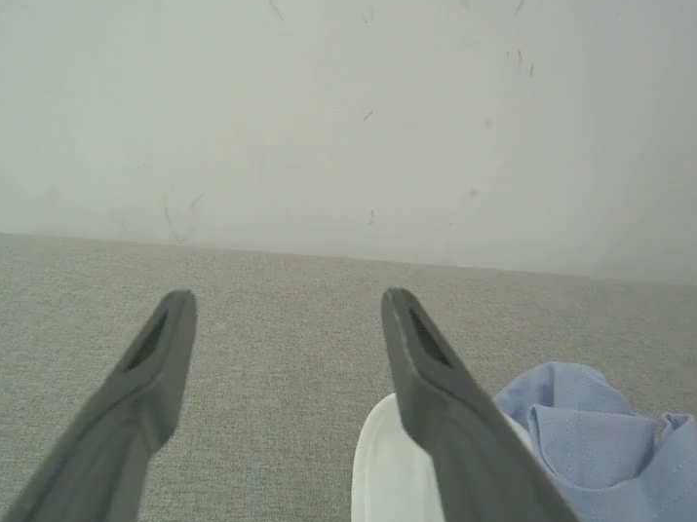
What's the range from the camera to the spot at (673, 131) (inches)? It's 25in away.
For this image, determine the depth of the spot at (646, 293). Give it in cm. Around 45cm.
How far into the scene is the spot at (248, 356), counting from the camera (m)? Depth: 0.32m.
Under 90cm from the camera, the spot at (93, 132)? yes
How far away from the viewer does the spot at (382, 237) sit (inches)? Roughly 26in from the viewpoint.
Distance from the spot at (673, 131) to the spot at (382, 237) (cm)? I get 39cm.
